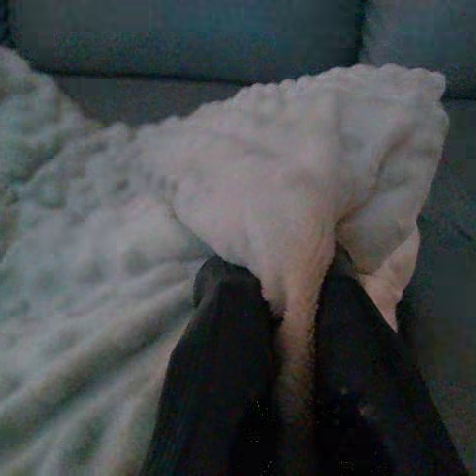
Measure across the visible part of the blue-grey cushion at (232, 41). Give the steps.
Real size ≈ 49.5 cm
Edge pixels: (16, 41), (355, 41)
Size in the image = 355 - 16 = 339 px
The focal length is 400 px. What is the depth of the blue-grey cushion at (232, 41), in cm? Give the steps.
Distance = focal length * real size / size in the image = 400 * 49.5 / 339 = 58.4 cm
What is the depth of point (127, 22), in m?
0.551
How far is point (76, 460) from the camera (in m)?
0.074
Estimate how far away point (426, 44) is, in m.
0.501
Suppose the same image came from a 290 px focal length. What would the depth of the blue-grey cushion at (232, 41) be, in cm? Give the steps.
Distance = focal length * real size / size in the image = 290 * 49.5 / 339 = 42.3 cm
